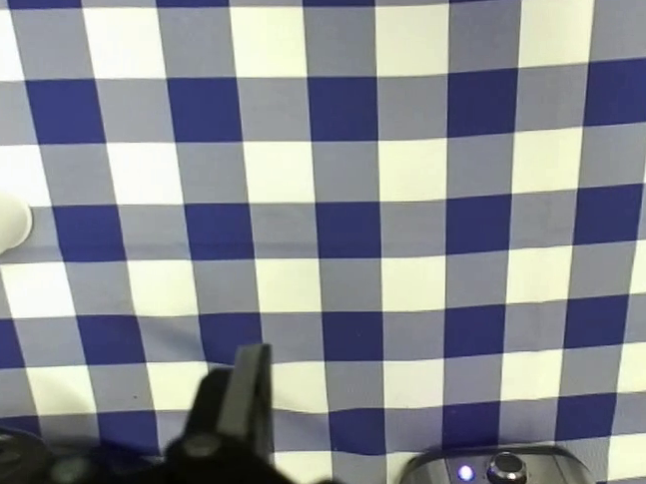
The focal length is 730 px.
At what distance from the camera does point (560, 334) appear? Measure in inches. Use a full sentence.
Measured from the camera, point (560, 334) is 20.7 in away.
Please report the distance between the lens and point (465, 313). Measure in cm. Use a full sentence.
From the viewpoint of this photo, point (465, 313) is 52.1 cm away.
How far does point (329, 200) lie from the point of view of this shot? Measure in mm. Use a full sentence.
From the lens, point (329, 200) is about 492 mm away.
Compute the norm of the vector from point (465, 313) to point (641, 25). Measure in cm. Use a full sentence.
The 3D distance between point (465, 313) and point (641, 25) comes to 21.6 cm.
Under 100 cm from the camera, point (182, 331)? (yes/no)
Yes.
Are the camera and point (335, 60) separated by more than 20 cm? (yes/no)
Yes.
